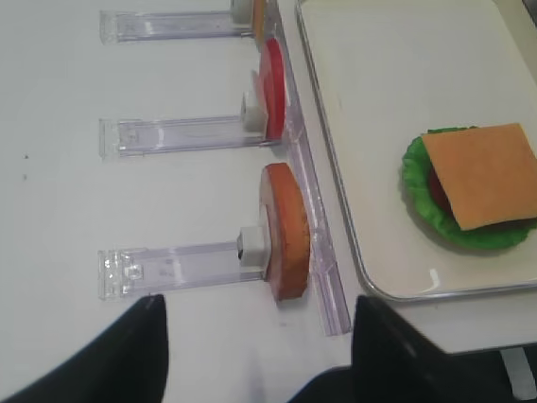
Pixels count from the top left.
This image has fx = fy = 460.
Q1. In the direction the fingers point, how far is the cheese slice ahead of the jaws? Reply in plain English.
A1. Estimated 9.9in.

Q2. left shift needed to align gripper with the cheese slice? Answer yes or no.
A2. no

